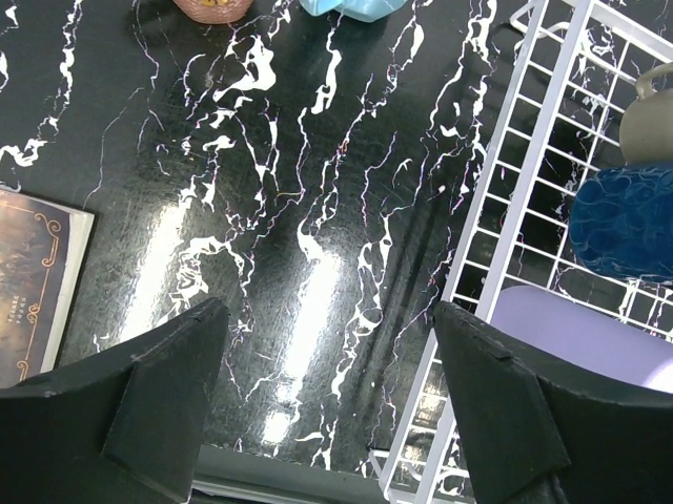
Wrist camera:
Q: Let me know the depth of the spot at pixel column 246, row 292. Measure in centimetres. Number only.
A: 31.9
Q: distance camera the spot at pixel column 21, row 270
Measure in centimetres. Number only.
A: 26.5
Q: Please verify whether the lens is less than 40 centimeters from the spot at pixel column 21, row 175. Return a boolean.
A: True
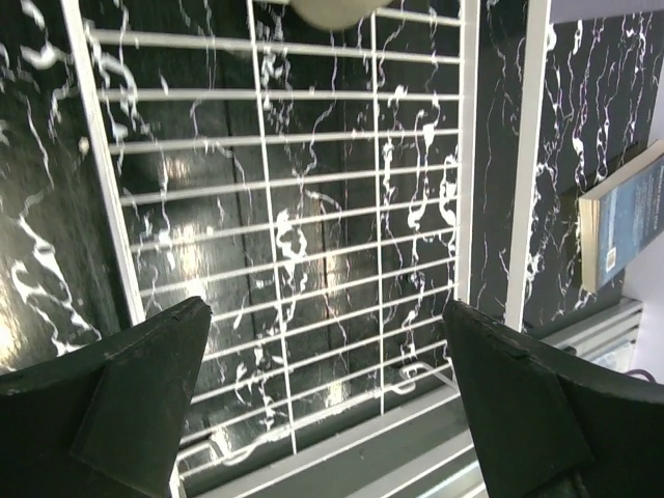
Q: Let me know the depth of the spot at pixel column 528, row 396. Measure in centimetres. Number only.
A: 8.7
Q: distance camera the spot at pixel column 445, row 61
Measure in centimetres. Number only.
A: 35.3
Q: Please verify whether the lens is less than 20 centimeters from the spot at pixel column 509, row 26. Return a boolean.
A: False
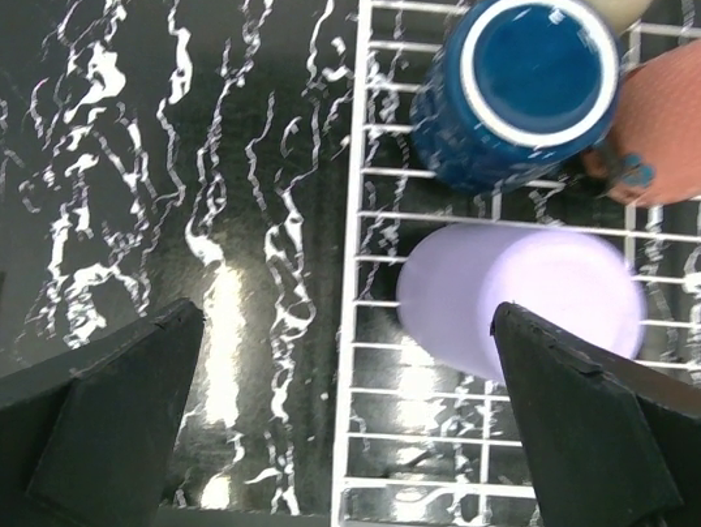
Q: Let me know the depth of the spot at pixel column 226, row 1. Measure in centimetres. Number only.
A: 35.1
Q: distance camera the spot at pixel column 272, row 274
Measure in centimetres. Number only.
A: 34.9
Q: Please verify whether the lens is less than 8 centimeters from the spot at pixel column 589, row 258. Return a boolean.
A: False
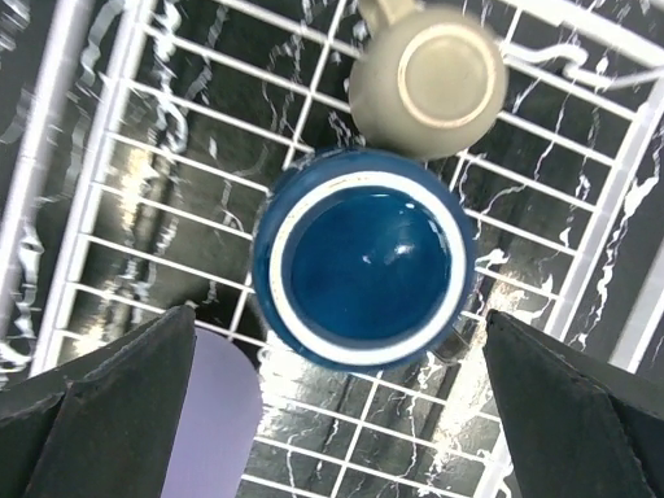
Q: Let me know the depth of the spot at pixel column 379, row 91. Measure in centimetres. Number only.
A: 20.2
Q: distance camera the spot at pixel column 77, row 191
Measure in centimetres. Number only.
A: 29.4
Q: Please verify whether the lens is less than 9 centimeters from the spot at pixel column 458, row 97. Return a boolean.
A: False
